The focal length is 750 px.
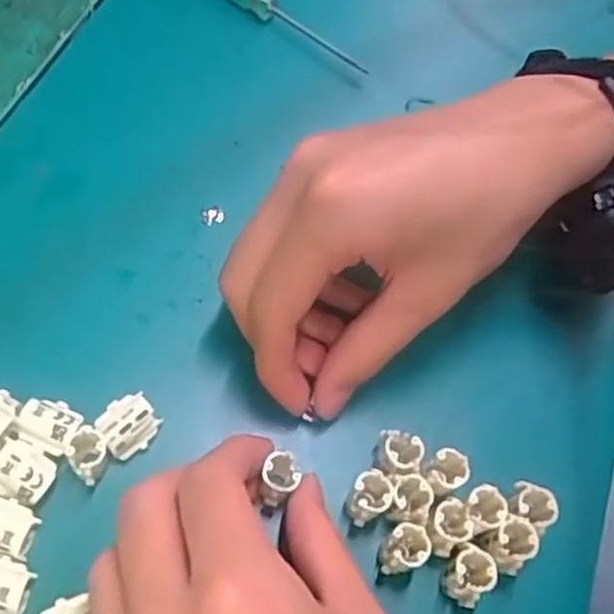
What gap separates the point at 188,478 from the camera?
0.24 m

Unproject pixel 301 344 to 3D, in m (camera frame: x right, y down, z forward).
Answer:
(-0.003, 0.015, 0.302)

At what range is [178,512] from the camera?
0.23 metres

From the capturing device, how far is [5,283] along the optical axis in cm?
30.5

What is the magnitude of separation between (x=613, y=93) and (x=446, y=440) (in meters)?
0.16

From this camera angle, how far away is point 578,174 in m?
0.29

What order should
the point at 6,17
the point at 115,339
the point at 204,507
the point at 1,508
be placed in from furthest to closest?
the point at 6,17 > the point at 115,339 > the point at 1,508 > the point at 204,507

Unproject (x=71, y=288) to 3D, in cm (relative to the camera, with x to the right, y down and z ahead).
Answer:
(-10.0, -0.8, 31.1)

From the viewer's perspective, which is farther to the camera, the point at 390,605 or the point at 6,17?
the point at 6,17

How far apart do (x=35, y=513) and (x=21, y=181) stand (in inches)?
5.84

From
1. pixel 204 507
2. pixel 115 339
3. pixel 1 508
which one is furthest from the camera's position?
pixel 115 339

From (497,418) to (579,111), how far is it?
0.444 ft

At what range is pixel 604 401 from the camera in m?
0.33

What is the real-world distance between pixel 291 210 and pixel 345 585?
12.2cm

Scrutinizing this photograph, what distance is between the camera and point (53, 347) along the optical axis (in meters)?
0.30

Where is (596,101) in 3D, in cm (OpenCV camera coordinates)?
(11.1, -7.9, 29.0)

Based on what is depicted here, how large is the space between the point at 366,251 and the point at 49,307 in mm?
139

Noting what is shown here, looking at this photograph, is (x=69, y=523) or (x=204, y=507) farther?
(x=69, y=523)

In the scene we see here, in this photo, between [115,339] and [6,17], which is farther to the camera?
[6,17]

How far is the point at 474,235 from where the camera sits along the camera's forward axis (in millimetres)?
267

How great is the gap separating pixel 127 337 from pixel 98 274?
0.03m

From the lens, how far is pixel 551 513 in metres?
0.28

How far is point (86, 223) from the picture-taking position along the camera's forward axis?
328mm
